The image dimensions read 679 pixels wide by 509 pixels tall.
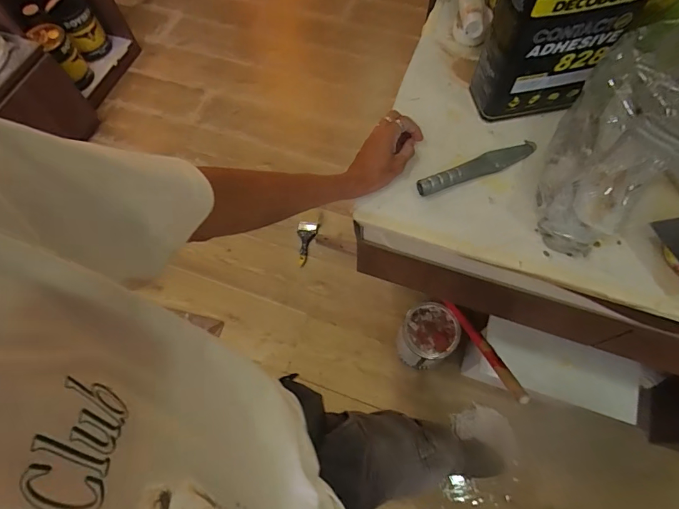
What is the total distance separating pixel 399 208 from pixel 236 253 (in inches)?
38.56

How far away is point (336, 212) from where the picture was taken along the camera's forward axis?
154.2 cm

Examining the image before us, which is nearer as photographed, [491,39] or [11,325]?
[11,325]

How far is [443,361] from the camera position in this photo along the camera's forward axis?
4.322 feet

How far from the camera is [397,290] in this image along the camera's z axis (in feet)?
4.499

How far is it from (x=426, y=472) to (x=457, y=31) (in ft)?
3.749

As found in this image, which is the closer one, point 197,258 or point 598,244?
point 598,244

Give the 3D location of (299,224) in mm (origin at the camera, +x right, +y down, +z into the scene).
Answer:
(-146, -109, 1489)

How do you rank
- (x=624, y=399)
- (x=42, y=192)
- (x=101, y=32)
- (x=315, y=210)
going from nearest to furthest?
1. (x=42, y=192)
2. (x=624, y=399)
3. (x=315, y=210)
4. (x=101, y=32)

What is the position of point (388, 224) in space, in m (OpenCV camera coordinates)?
(0.072, -0.044, 0.595)

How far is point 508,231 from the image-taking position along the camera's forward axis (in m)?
0.586

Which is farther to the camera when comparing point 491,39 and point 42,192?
point 491,39

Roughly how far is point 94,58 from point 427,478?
218.1 centimetres

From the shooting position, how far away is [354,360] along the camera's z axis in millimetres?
1318

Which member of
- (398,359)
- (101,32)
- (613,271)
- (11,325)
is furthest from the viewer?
(101,32)

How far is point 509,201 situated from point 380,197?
0.193m

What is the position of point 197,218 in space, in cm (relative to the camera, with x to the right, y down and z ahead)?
(-11.7, -3.0, 33.5)

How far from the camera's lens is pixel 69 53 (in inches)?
64.39

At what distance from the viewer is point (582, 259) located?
0.559 meters

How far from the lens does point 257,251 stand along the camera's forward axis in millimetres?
1472

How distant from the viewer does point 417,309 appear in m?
1.168

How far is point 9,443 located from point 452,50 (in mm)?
810

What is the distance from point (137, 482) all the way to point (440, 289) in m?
0.614
